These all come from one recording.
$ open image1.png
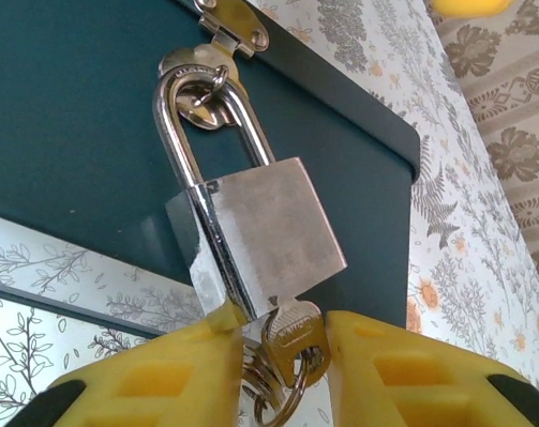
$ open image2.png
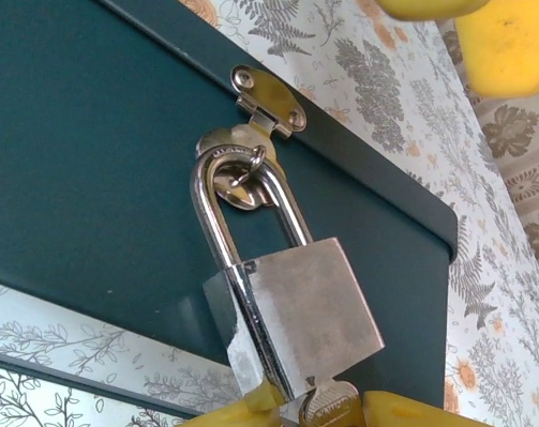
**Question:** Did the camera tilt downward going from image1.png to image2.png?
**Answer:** no

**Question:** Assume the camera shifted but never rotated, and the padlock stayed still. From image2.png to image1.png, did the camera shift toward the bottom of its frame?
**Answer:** yes

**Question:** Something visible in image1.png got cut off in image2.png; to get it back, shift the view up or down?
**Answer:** down

